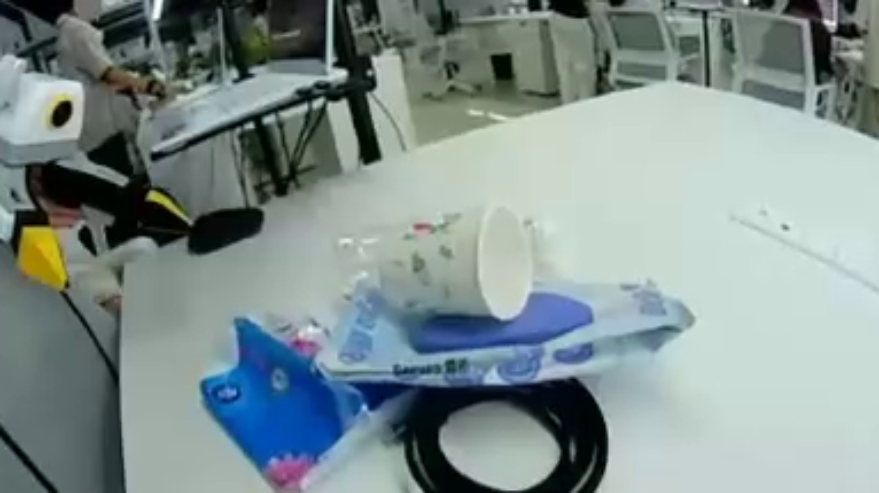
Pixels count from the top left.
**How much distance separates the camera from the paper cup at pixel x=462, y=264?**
About 27.1 cm from the camera.

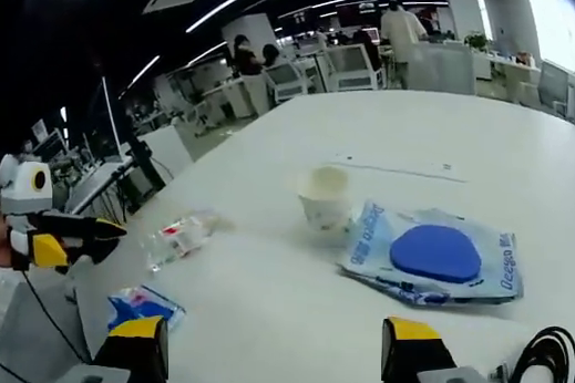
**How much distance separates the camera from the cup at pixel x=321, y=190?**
About 29.5 cm from the camera.

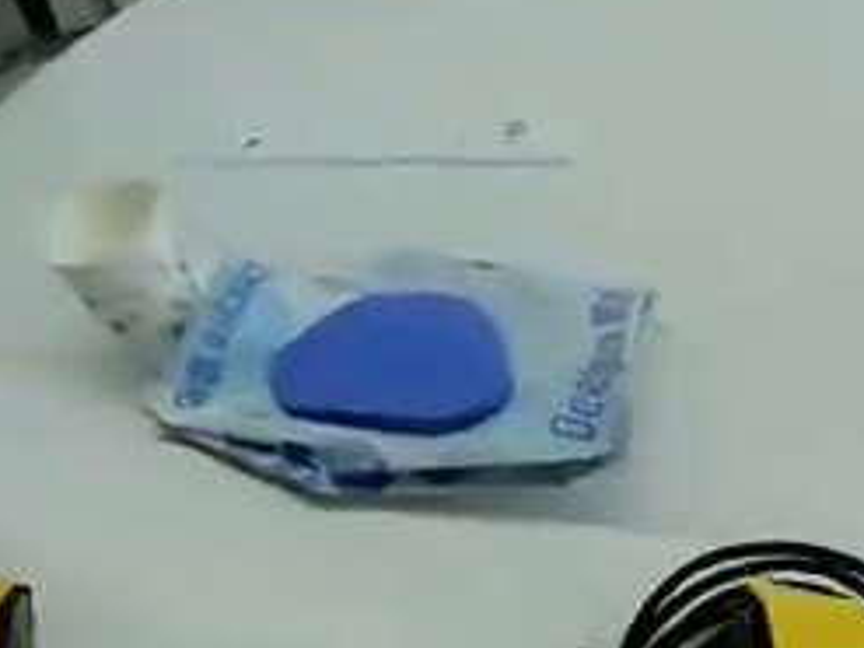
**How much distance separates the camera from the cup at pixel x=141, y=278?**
About 33.8 cm from the camera.

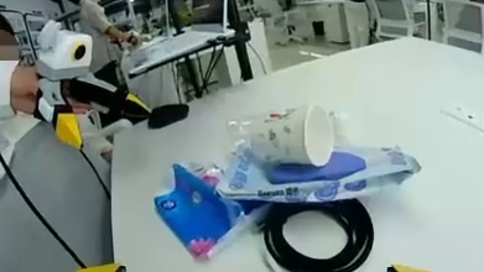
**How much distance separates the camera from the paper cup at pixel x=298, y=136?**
About 26.7 cm from the camera.

